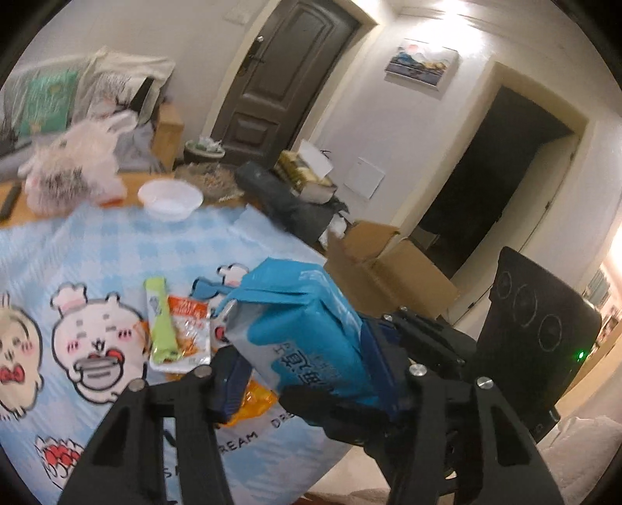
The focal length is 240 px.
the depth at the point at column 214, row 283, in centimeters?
35.3 cm
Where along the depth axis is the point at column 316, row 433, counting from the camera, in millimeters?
236 mm
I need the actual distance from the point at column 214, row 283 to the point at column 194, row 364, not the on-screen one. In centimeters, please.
15.7 cm
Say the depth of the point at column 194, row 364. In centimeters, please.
21.8 cm
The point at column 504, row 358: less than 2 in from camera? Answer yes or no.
No
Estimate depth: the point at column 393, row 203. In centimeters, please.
168.9 cm
